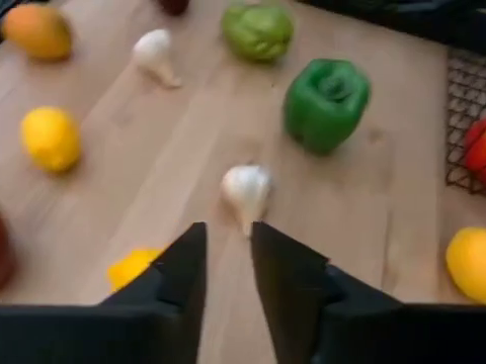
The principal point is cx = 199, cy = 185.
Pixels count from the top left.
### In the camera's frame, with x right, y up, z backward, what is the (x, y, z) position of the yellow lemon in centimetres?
-4.7, -5.7, -23.5

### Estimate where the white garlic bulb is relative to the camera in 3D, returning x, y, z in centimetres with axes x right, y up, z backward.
4.1, -0.4, -28.5

